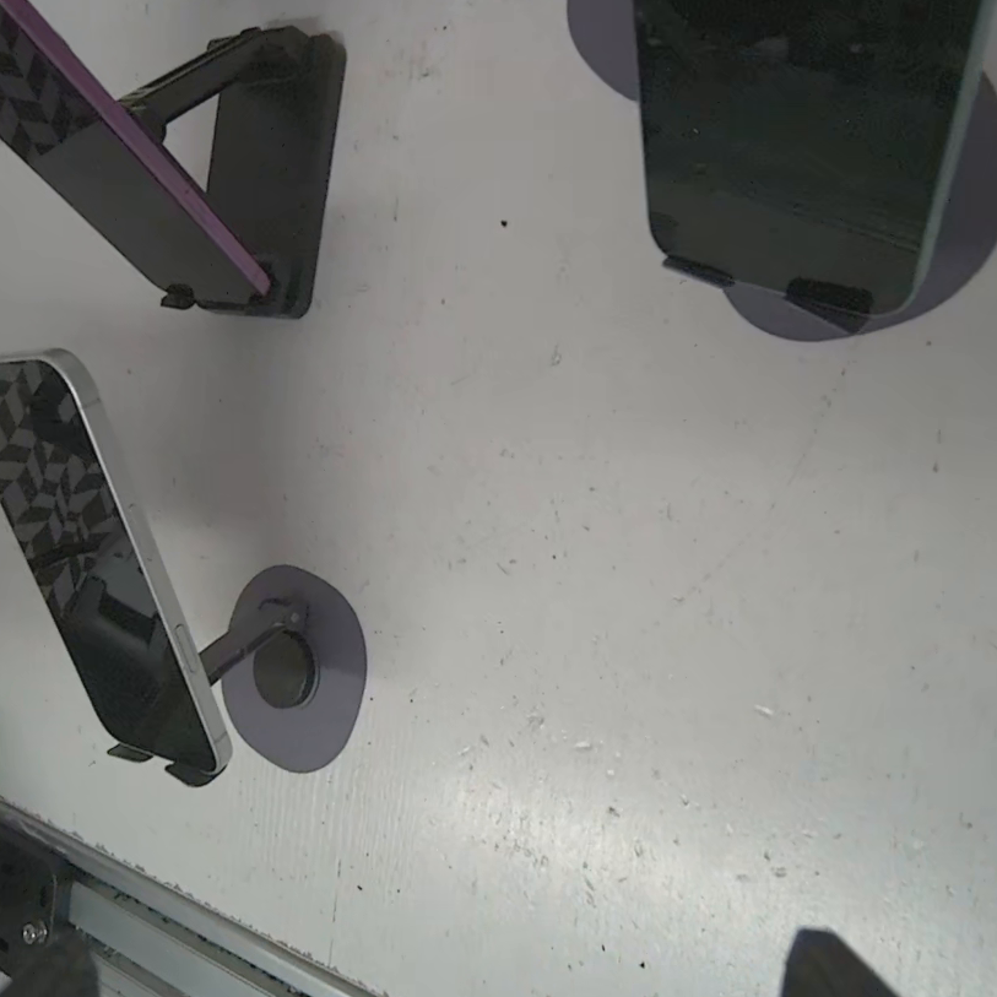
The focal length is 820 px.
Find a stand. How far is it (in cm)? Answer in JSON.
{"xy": [276, 71], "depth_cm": 36.2}
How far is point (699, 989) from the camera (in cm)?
27.0
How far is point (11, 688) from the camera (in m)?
0.484
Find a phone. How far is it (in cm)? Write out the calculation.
Position in the image: (31, 399)
Edge pixels: (9, 357), (194, 784)
Span in the image = sqrt((194 - 9)**2 + (784 - 357)**2) = 465 px
Physical span ~ 15.2 cm
Distance from the camera = focal length * physical span / span in the image = 820 * 15.2 / 465 = 26.8 cm
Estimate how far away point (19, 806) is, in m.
0.479
